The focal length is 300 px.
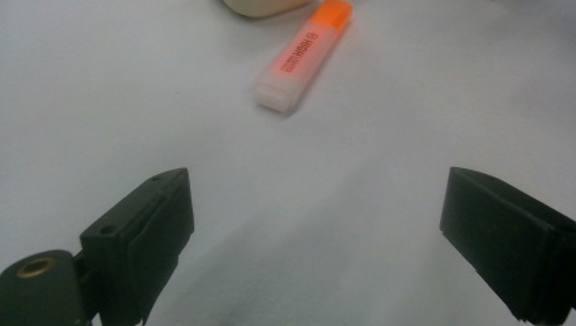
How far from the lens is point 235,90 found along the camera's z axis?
177 millimetres

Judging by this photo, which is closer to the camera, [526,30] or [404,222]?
[404,222]

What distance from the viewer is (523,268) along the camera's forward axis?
65 millimetres

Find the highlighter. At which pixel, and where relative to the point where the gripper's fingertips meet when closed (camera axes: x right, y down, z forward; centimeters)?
[304, 56], offset (0.0, -7.1, 6.6)

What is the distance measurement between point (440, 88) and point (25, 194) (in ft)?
0.769

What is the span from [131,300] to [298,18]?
221 millimetres

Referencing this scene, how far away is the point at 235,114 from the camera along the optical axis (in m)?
0.166

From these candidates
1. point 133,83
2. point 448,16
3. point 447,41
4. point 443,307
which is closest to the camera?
point 443,307

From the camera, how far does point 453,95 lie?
0.617 feet

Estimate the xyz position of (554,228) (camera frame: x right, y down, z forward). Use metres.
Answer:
(0.054, 0.014, 0.059)

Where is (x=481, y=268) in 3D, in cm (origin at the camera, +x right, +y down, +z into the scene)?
(5.1, 2.8, 7.7)

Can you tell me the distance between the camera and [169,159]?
0.478 ft

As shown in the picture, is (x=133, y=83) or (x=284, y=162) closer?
(x=284, y=162)

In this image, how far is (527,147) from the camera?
168 millimetres

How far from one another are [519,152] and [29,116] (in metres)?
0.269

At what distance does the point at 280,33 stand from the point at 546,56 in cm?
20.2

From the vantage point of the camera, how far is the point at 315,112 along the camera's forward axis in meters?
0.171

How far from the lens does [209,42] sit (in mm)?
202
